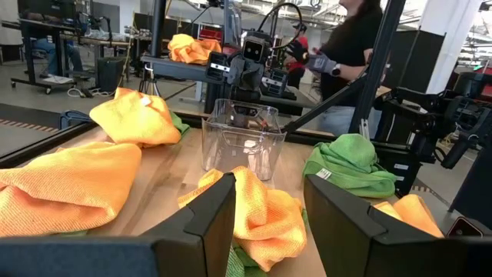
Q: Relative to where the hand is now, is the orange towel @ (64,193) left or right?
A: left
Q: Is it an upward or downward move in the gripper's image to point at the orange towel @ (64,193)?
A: down
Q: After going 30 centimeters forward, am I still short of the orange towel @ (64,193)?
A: Nope
